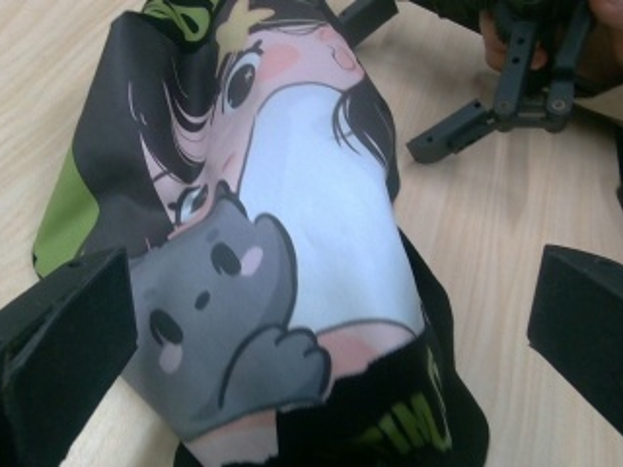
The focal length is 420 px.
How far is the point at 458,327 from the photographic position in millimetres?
187

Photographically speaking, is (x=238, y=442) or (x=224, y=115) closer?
(x=238, y=442)

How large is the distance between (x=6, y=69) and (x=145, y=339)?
0.548ft

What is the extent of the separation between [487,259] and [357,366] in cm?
14.2

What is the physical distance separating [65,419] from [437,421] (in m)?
0.075

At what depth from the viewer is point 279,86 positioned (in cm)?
13.2

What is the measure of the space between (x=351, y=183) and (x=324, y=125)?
22 millimetres

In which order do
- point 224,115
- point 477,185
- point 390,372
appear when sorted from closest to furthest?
point 390,372 → point 224,115 → point 477,185

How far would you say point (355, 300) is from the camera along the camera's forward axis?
3.84 inches

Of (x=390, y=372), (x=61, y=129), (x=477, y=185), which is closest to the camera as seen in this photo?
(x=390, y=372)

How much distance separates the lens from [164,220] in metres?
0.149

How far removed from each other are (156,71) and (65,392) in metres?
0.140

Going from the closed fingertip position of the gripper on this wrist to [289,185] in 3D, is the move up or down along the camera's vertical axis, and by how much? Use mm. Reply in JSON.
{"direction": "up", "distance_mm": 20}

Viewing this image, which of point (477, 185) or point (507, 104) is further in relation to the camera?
point (477, 185)

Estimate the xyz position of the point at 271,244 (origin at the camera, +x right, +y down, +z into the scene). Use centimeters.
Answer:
(-1.0, 0.3, 10.5)

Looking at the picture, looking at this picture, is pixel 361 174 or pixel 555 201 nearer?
pixel 361 174

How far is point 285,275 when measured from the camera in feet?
0.337

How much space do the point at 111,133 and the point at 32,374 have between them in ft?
0.367

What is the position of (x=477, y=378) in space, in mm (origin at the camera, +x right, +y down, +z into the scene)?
(68, 60, 177)

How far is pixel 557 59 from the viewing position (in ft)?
0.632

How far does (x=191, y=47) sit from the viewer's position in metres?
0.186

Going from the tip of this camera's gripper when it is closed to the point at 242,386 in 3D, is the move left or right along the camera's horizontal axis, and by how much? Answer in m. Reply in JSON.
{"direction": "left", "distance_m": 0.021}

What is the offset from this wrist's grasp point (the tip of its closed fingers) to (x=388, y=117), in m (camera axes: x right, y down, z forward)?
(0.022, -0.047, 0.031)

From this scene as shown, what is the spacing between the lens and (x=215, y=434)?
0.110 metres

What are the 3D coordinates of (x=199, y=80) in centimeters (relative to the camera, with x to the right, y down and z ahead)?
(-4.9, -6.6, 18.0)

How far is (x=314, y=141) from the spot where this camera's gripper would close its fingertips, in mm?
33

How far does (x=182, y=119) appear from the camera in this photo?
17.1cm
